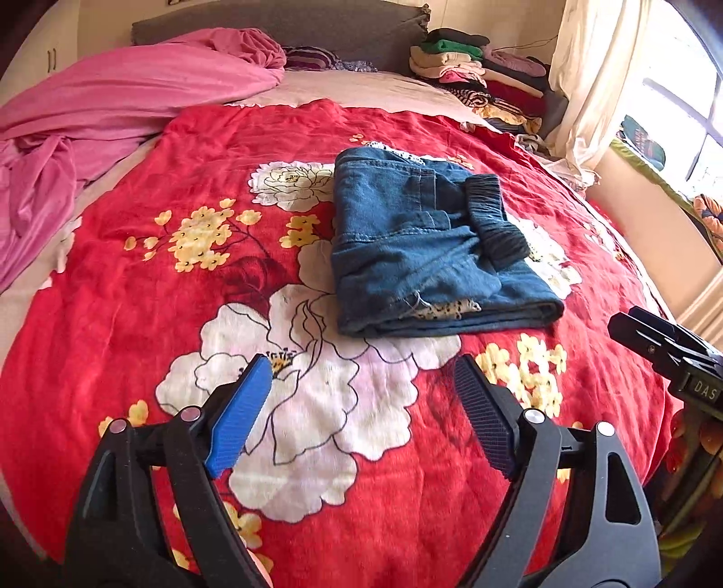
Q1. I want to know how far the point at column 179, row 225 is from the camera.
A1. 8.6 inches

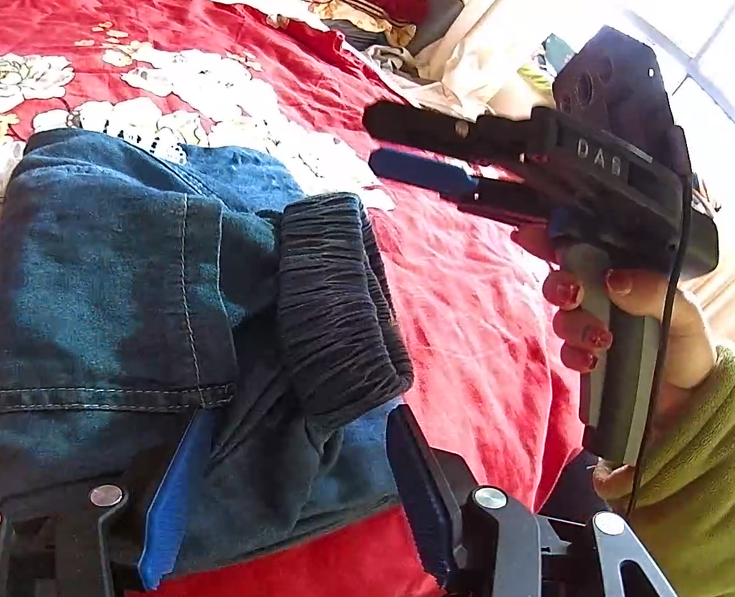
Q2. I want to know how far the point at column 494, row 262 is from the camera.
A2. 15.6 inches

